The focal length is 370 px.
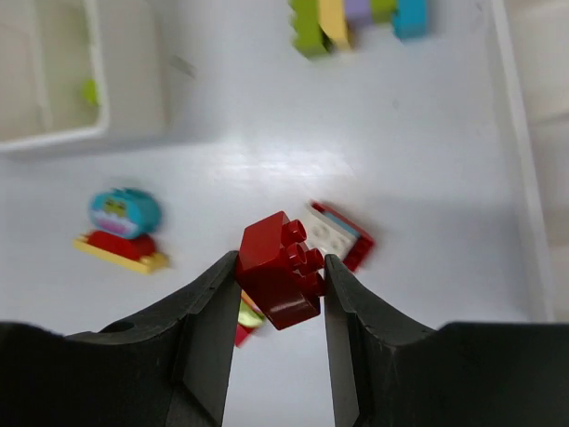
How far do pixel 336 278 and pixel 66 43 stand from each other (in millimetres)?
373

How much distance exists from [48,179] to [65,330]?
0.181 m

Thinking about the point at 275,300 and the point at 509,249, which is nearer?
the point at 275,300

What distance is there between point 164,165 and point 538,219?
321 millimetres

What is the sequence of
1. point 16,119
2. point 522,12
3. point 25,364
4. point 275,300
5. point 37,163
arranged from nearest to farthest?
point 25,364
point 275,300
point 522,12
point 16,119
point 37,163

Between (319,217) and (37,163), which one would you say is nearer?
(319,217)

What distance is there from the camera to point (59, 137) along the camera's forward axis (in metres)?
0.290

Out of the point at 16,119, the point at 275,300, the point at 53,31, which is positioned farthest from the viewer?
the point at 16,119

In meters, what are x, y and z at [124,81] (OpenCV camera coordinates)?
(-0.131, -0.108, 0.300)

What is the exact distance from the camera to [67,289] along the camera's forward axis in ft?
1.422

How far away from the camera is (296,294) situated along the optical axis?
136 millimetres

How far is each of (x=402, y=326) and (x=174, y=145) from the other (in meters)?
0.331

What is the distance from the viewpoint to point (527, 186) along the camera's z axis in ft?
0.711

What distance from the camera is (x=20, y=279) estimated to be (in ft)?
1.499

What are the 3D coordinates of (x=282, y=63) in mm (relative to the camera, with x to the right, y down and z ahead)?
(-2, -131, 320)

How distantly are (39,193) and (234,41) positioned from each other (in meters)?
0.291

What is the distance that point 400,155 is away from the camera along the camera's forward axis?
297mm

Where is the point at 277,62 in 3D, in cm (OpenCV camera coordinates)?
(-0.6, -13.3, 32.1)

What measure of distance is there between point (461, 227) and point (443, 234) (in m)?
0.015

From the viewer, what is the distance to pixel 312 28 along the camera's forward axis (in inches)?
10.94

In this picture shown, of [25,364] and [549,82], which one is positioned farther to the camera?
[549,82]

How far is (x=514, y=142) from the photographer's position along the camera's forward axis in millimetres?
222

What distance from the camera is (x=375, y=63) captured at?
0.295m
